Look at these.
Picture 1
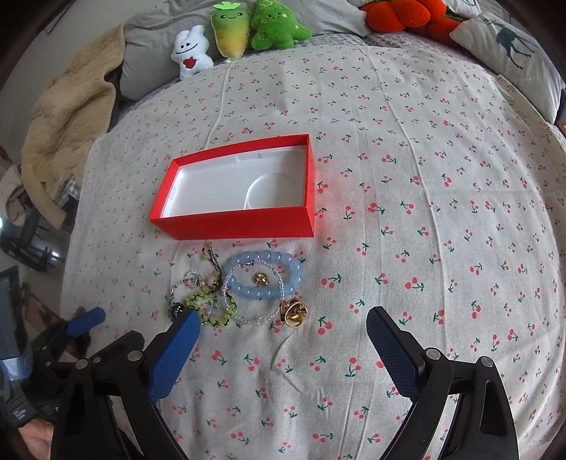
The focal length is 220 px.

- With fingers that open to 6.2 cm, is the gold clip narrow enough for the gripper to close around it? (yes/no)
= yes
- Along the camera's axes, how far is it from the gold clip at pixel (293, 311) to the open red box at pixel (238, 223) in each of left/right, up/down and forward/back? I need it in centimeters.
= left by 5.3; up by 8.2; forward by 0.8
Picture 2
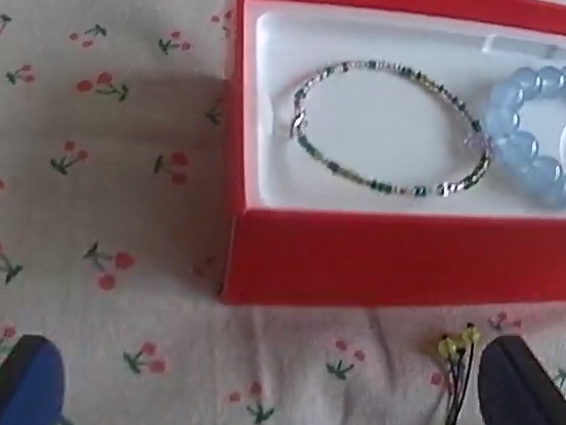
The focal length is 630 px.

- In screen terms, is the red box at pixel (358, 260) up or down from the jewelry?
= down
